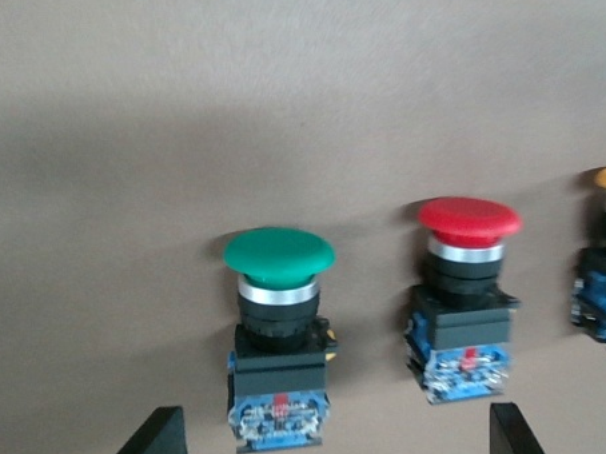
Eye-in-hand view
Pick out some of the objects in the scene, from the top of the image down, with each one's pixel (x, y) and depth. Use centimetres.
- red push button: [457, 222]; 18.5 cm
- green push button: [270, 258]; 17.4 cm

